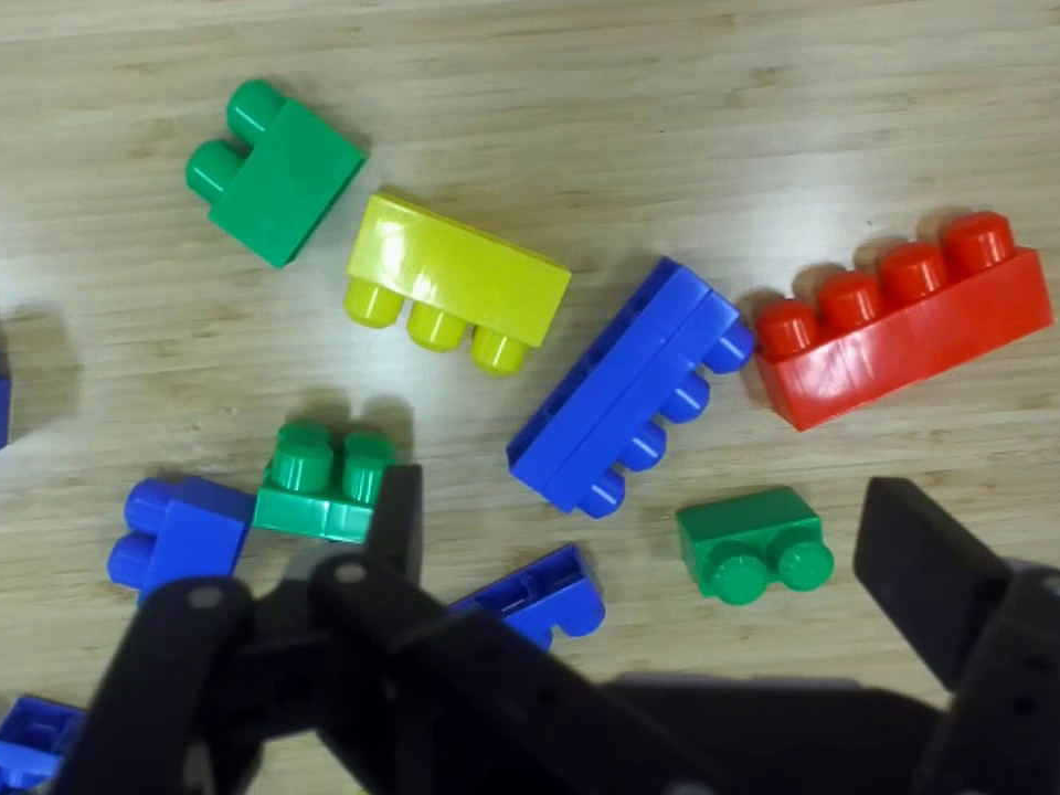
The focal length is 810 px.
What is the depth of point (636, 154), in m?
0.380
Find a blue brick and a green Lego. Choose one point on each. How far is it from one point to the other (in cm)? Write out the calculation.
Blue brick: pixel (189, 517), depth ≈ 38.5 cm
Green Lego: pixel (273, 189), depth ≈ 34.4 cm
Difference in the image plane ≈ 15.4 cm
Depth difference = 38.5 - 34.4 = 4.1 cm
Distance = sqrt(difference in the image plane^2 + depth difference^2) = sqrt(15.4^2 + 4.1^2) = 15.9 cm
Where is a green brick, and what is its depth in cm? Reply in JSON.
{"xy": [317, 495], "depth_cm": 35.6}
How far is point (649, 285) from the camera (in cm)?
38.7
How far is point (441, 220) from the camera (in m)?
0.357
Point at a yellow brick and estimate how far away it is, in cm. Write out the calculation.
Pixel: (479, 283)
Opposite edges: (353, 249), (547, 328)
Apparent size = sqrt((547 - 353)^2 + (328 - 249)^2) = 209 px
True size ≈ 9.4 cm
Distance = focal length * true size / apparent size = 810 * 9.4 / 209 = 36.4 cm
